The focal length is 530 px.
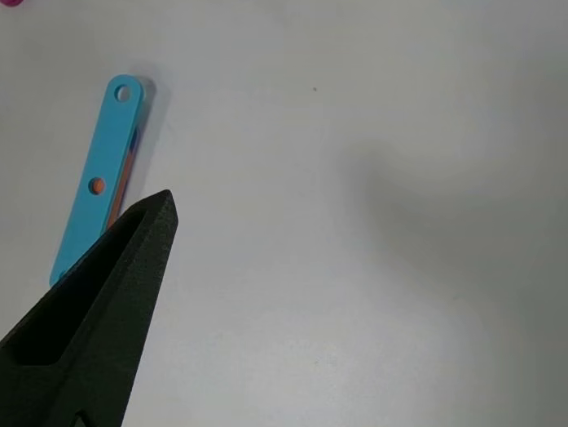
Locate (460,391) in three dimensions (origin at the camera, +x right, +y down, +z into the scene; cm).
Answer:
(8.2, 8.3, 23.9)

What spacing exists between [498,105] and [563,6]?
58 mm

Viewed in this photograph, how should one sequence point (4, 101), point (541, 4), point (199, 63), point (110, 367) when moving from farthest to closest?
point (4, 101) > point (199, 63) > point (541, 4) > point (110, 367)

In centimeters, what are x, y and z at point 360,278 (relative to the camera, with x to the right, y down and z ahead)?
(3.8, 3.2, 25.7)

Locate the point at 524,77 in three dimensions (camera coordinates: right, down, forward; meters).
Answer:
(0.116, -0.066, 0.247)

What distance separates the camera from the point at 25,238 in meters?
0.306

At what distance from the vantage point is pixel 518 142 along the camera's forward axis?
0.245m

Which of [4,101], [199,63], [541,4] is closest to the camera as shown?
[541,4]

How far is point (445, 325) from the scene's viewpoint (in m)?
0.244

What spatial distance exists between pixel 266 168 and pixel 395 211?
0.069 metres

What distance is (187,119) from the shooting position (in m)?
0.288

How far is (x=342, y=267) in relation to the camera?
10.22 inches

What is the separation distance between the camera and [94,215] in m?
0.284

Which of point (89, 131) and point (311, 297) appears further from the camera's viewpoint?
point (89, 131)

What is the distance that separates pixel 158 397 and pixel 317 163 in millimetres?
144

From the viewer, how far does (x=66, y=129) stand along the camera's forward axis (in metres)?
0.306

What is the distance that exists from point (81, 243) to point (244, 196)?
0.286 feet

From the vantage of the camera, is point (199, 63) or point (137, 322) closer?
point (137, 322)

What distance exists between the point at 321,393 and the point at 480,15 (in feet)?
0.661

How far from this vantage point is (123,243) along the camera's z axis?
10.4 centimetres

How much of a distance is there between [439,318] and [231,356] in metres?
0.105

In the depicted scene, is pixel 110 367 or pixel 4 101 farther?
pixel 4 101

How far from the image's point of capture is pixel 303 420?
25.6 centimetres
